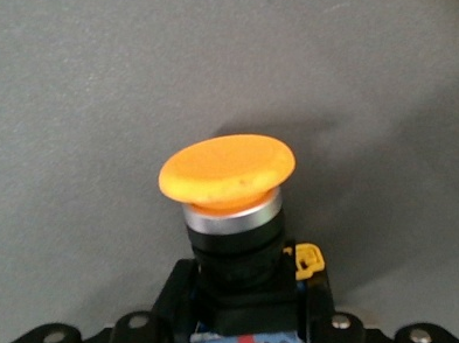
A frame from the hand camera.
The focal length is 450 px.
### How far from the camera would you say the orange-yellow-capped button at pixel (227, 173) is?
125 millimetres

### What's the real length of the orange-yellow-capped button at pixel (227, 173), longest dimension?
38 millimetres

